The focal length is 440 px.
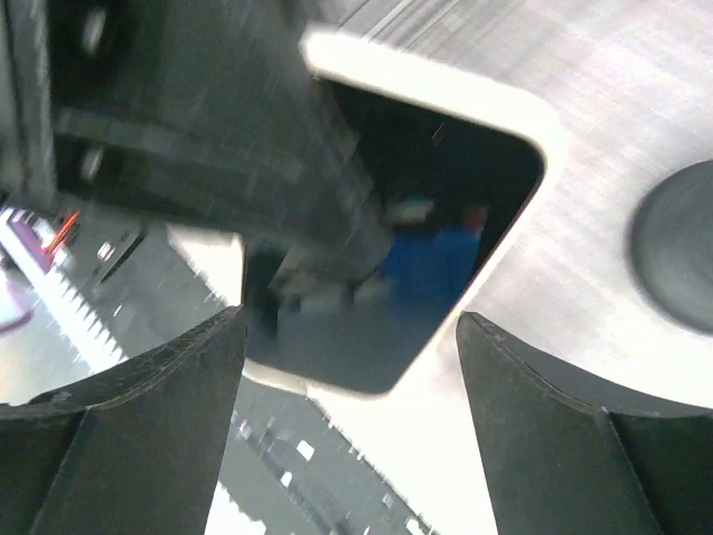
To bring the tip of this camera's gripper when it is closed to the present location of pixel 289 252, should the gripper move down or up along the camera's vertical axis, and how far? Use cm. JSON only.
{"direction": "up", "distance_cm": 2.2}

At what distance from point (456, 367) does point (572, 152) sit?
17.1cm

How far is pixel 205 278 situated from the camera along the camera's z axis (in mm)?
364

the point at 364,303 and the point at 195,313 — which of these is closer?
the point at 364,303

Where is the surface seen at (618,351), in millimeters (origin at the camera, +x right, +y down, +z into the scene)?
(170, 55, 282)

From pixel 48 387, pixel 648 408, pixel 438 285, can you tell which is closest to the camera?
pixel 648 408

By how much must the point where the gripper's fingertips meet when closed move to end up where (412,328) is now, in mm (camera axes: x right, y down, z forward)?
(23, 5, 14)

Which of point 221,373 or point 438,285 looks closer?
point 221,373

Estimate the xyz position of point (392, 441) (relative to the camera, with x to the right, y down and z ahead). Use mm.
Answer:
(25, 125, 312)

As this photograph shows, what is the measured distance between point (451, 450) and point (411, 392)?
4.7cm

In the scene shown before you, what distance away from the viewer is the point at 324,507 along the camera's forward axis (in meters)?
0.318

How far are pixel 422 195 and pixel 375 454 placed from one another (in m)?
0.251

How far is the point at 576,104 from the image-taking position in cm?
30.5

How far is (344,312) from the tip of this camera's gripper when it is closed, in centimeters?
1.5

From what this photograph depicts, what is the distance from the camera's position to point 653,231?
270mm

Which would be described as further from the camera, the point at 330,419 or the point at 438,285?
the point at 330,419

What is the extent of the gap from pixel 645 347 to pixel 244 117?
294 mm

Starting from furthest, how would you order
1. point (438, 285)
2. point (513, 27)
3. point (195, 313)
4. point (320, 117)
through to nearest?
1. point (195, 313)
2. point (513, 27)
3. point (438, 285)
4. point (320, 117)

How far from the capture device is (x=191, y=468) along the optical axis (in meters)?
0.100

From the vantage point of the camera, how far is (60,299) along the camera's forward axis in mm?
398

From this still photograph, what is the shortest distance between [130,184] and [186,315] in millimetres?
285

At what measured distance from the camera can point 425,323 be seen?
0.526 ft

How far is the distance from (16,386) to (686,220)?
55.4 centimetres

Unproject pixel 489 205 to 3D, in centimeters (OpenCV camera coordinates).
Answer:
(3.3, -1.6, 11.1)

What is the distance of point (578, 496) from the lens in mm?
69

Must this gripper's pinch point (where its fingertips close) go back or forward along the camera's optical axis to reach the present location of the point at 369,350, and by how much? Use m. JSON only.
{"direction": "forward", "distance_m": 0.030}

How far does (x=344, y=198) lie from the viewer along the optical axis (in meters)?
0.102
